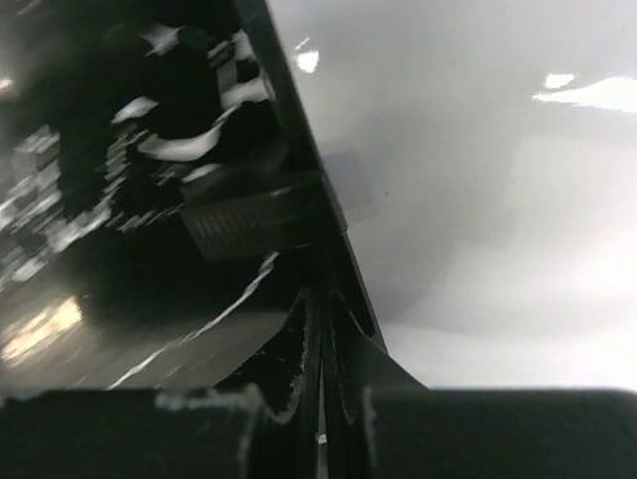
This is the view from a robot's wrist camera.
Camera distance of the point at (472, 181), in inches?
5.8 in.
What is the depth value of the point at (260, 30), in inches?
4.4 in.
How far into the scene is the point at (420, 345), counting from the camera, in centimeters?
17.0 cm.
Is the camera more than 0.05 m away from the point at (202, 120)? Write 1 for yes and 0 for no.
1
